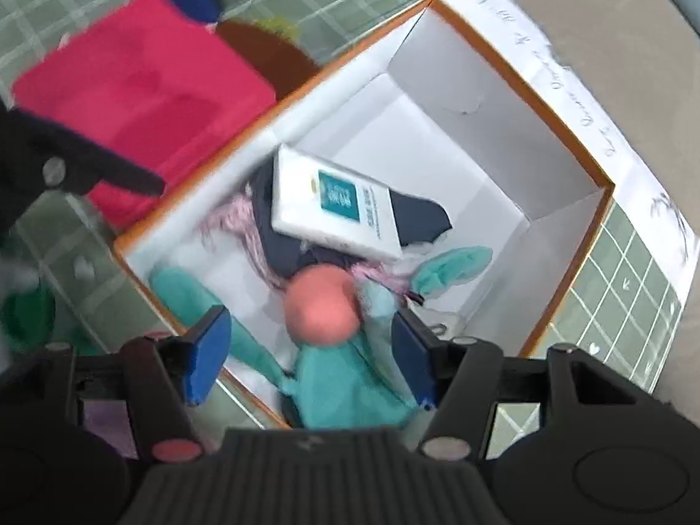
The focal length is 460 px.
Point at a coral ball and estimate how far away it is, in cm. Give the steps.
Position in the image: (321, 298)
Endpoints: (317, 265), (325, 345)
Size in the image = sqrt((325 - 317)^2 + (345 - 265)^2) = 80 px
Real size: about 5.1 cm
Depth = focal length * real size / size in the image = 460 * 5.1 / 80 = 29.3 cm
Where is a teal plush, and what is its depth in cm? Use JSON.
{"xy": [335, 387], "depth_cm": 29.2}
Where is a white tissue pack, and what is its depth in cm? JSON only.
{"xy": [325, 204], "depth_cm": 30.9}
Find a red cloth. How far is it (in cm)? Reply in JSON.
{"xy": [151, 85], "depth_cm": 23.5}
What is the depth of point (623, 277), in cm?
42.6
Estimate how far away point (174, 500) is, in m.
0.046
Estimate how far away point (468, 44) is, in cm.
32.4
